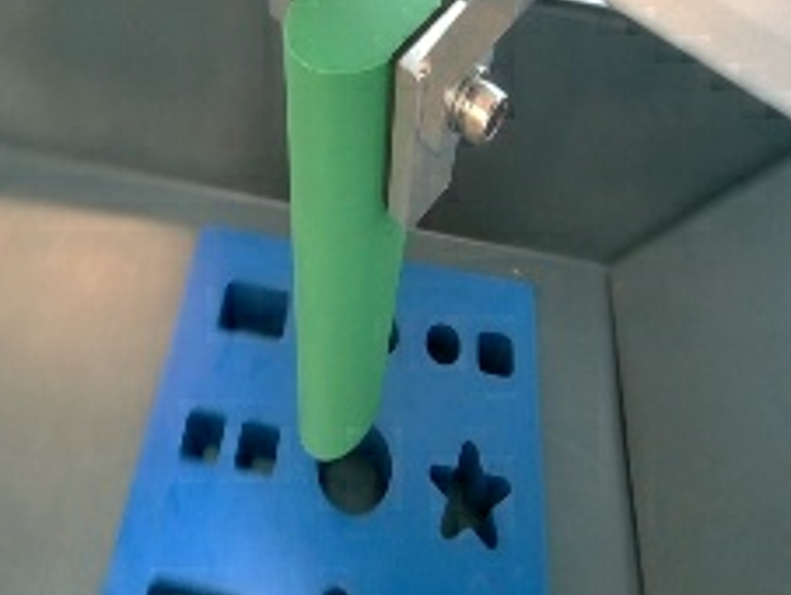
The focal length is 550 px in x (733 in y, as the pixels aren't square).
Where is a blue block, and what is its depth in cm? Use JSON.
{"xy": [435, 526], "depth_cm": 29.8}
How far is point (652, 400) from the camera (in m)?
0.364
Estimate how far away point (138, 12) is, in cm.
38.3
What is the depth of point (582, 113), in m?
0.374
